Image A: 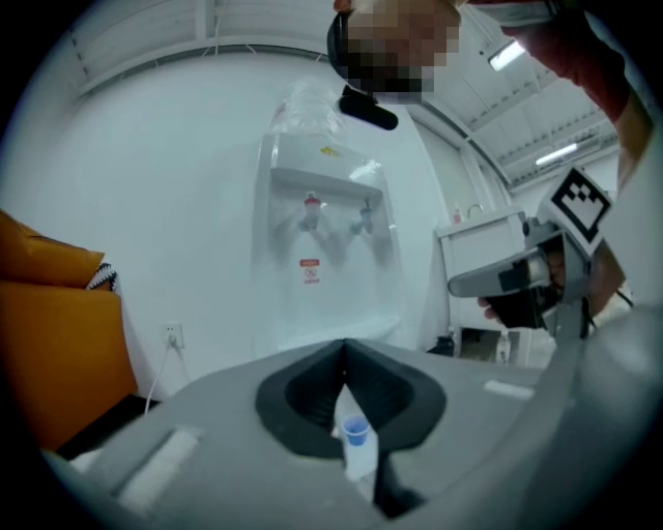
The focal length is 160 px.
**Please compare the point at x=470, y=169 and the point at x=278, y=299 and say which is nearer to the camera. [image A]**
The point at x=278, y=299.

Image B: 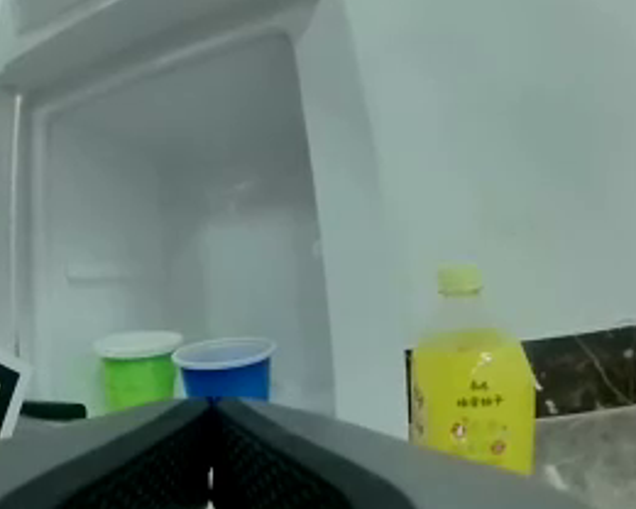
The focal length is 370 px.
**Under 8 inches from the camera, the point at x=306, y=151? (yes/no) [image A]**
No.

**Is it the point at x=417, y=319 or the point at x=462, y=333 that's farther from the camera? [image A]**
The point at x=462, y=333.

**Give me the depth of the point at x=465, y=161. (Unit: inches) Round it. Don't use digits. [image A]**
Seventy-two inches.

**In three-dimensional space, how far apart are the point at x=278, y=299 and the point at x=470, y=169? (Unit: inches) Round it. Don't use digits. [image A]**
One hundred twenty-one inches.

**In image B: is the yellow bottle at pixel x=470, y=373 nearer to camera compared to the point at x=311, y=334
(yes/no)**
Yes.

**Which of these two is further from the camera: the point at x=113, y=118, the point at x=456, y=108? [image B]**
The point at x=456, y=108.

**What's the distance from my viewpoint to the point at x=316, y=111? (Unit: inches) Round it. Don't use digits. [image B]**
Eight inches.

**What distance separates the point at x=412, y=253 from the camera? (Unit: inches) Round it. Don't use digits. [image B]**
Sixteen inches.

